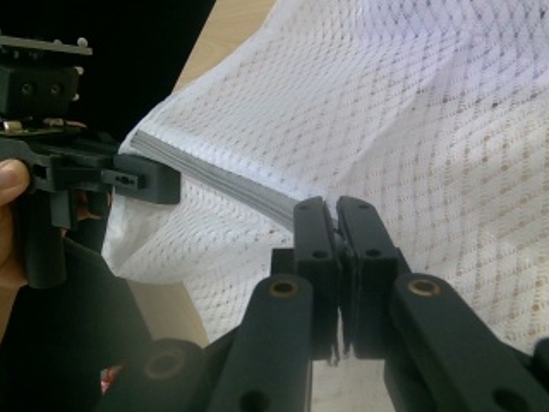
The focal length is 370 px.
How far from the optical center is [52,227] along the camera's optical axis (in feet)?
0.816

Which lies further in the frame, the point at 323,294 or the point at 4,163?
the point at 4,163

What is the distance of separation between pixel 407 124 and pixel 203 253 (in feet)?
0.370

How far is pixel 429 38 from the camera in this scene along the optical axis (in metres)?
0.167

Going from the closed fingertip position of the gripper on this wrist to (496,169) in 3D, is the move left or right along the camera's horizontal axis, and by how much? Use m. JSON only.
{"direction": "right", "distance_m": 0.068}

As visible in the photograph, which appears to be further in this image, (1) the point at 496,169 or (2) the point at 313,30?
(2) the point at 313,30

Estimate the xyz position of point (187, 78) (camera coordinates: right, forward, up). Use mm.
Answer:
(-102, 448, 151)

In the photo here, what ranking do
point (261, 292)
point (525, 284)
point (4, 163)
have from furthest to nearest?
point (4, 163), point (525, 284), point (261, 292)

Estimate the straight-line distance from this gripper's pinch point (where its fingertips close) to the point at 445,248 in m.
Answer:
0.056

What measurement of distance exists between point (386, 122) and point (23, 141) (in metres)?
0.183

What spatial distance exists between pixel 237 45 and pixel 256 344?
14.27 inches

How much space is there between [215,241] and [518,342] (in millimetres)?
128

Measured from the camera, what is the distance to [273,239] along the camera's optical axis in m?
0.165

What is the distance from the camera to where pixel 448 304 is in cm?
6.1

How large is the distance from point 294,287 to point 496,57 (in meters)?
0.136

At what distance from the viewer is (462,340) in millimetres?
53

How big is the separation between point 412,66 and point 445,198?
6.9cm

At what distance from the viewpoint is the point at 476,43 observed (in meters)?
0.150

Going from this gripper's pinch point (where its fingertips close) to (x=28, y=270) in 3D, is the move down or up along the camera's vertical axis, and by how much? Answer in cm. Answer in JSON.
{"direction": "down", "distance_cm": 3.6}

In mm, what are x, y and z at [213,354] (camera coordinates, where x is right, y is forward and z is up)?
(-10, 64, -25)

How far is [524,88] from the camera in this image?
0.136 meters

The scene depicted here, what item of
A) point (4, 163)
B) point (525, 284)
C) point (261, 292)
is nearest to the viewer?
point (261, 292)

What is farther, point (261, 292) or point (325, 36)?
point (325, 36)

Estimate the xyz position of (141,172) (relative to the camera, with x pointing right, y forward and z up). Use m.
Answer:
(-0.068, 0.196, 0.017)

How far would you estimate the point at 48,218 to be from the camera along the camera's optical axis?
9.62 inches

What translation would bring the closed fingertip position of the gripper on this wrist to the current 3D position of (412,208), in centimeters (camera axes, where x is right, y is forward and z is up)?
(4.0, 3.6, 0.5)

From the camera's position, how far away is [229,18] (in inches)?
16.23
